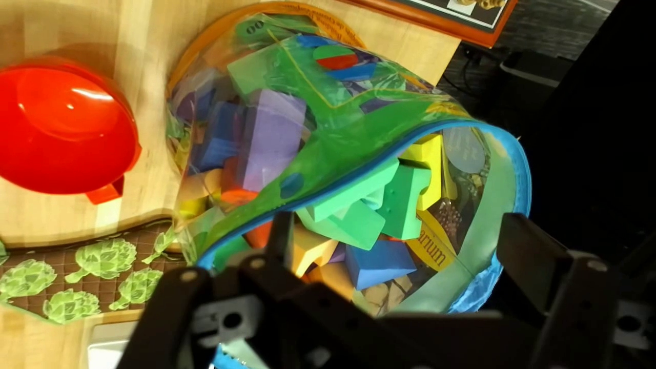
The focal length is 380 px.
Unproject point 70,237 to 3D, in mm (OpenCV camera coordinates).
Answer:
(-360, 74, 526)

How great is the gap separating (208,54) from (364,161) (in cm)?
23.6

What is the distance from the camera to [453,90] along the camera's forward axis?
1.846 m

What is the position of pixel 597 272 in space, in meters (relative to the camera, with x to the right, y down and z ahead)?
(0.080, 0.026, 0.111)

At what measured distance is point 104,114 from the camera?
43.4cm

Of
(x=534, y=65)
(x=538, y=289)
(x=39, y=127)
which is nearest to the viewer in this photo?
(x=538, y=289)

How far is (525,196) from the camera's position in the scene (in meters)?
0.336

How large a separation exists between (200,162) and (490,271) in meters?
0.323

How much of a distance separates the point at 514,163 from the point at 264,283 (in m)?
0.272

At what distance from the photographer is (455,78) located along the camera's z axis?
5.938 feet

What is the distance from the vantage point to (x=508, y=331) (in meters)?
0.089

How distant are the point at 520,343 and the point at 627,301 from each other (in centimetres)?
4.9

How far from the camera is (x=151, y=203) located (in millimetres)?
535

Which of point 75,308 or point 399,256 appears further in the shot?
point 75,308

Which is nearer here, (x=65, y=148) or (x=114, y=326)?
(x=65, y=148)

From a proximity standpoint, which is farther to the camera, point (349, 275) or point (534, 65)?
point (534, 65)

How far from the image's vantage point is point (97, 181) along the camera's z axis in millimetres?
404

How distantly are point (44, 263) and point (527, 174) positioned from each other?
600 millimetres

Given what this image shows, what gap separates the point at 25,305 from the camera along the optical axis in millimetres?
544

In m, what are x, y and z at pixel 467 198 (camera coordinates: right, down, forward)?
(0.154, 0.015, 0.416)

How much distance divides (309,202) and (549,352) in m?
0.146

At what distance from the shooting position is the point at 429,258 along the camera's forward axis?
0.472m

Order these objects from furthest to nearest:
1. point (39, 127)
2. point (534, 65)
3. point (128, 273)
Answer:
point (534, 65) > point (128, 273) > point (39, 127)
